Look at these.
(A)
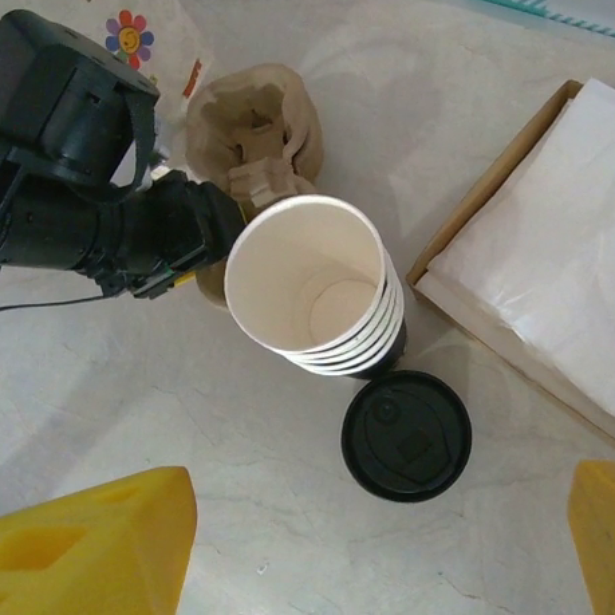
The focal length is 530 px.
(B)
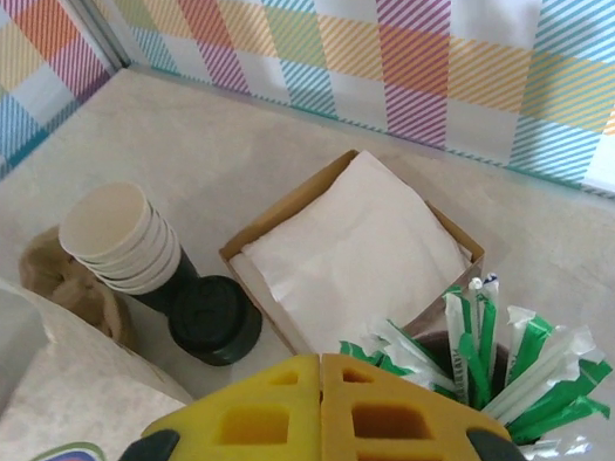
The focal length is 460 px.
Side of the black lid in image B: left.
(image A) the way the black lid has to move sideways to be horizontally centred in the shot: left.
